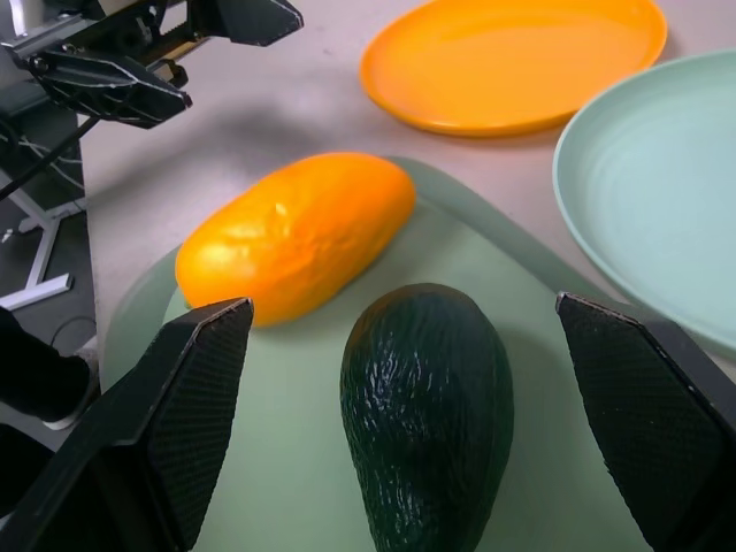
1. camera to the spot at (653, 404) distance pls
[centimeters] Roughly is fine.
about 7 cm
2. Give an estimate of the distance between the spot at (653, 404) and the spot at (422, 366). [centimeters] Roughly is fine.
about 7 cm
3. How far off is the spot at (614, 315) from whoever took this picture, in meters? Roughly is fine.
about 0.08 m
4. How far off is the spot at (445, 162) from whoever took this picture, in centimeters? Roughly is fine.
about 26 cm
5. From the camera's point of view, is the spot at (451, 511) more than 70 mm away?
yes
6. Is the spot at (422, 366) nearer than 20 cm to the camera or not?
yes
